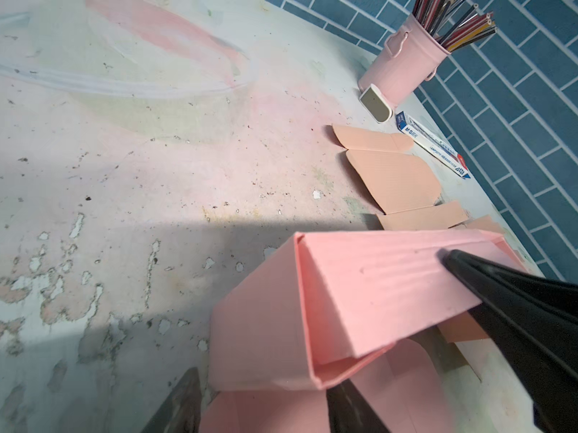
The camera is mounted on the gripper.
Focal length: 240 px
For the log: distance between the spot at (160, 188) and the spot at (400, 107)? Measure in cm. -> 58.6
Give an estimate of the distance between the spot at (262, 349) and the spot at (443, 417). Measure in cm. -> 22.6
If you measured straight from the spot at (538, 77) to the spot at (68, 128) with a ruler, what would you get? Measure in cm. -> 85.1
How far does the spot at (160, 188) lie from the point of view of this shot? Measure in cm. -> 17.7
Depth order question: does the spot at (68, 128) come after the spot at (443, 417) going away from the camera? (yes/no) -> no
